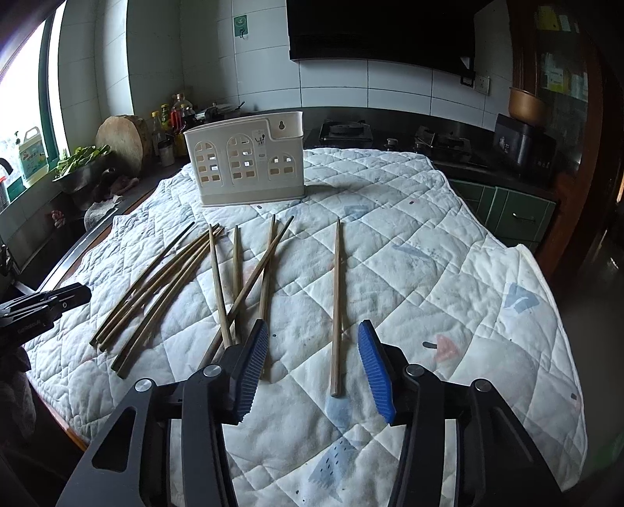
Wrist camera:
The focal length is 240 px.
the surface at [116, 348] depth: 7 in.
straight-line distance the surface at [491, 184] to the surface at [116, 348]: 41 in.
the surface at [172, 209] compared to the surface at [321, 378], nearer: The surface at [321, 378].
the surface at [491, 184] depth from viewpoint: 25 in.
